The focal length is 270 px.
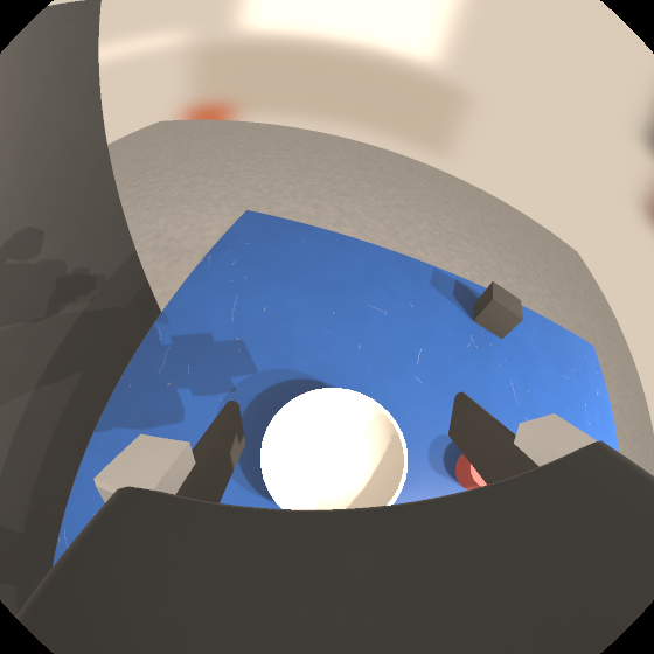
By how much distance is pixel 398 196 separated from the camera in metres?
2.38

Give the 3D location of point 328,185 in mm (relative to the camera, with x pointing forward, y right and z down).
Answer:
(2226, 16, -1319)

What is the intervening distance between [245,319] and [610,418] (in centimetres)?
61.3

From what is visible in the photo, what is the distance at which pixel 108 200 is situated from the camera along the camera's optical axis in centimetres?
34.8

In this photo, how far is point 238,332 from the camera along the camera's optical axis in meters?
0.24

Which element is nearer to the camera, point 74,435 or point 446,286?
point 446,286

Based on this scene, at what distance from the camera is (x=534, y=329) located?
13.02 inches

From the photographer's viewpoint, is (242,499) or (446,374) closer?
(242,499)

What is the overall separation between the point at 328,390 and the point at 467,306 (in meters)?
0.24

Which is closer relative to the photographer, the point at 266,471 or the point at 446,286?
the point at 266,471

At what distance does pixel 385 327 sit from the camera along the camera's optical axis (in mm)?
272

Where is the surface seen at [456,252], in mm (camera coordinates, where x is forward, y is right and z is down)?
(1970, 1074, -617)

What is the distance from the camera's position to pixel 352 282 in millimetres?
302

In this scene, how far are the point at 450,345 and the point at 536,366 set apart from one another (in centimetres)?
15.8

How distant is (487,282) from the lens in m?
1.84

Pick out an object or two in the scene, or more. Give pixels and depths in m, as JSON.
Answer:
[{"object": "bowl", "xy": [333, 452], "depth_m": 0.186}, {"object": "block", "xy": [498, 311], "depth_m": 0.277}]

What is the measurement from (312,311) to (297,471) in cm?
15.3

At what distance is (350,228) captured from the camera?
1.83 m
